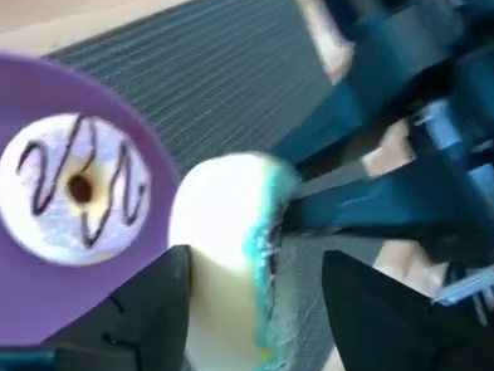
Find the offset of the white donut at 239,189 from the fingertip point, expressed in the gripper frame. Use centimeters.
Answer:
0.6 to the left, 1.8 up, 1.0 forward
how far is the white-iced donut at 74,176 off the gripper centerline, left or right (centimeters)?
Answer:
9.0 to the left
